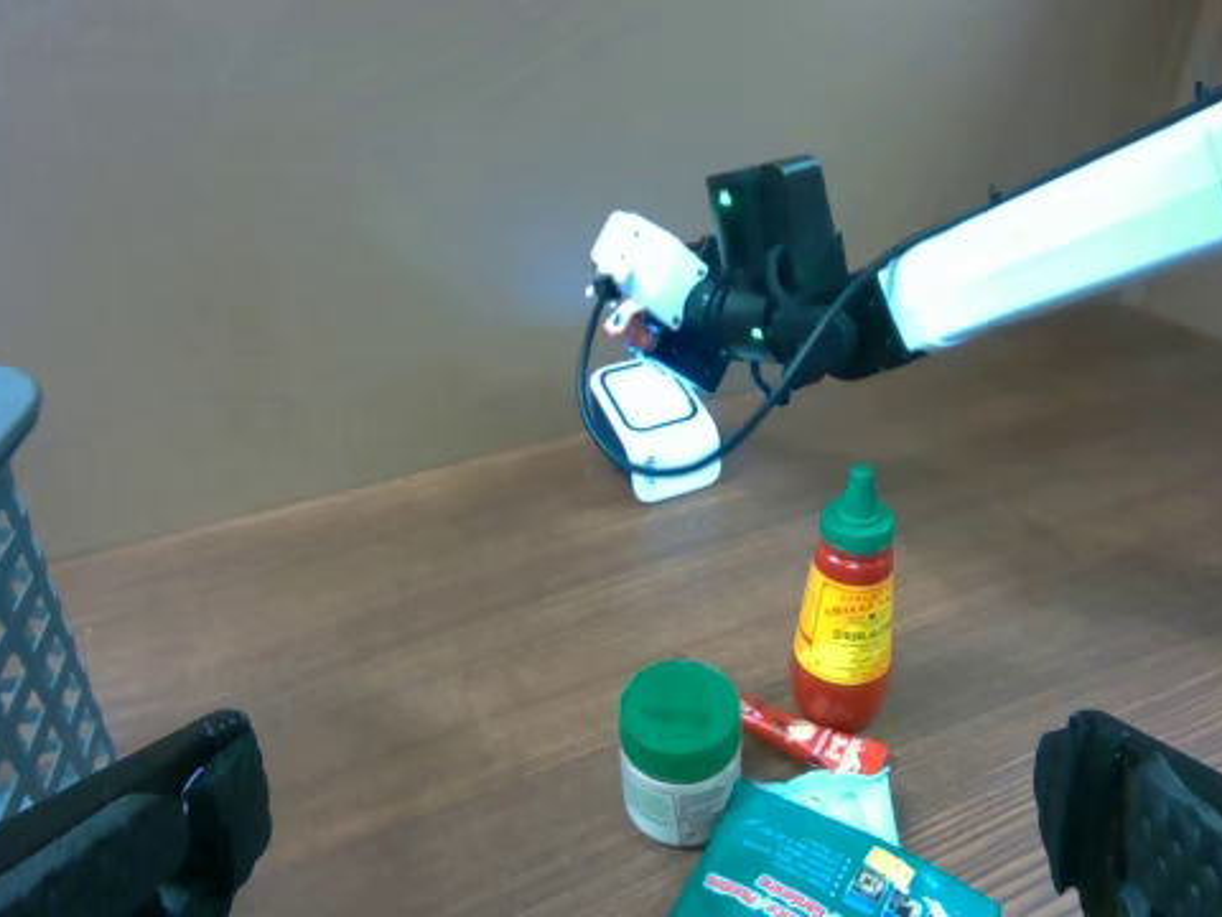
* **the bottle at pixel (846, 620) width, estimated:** 1.9 inches
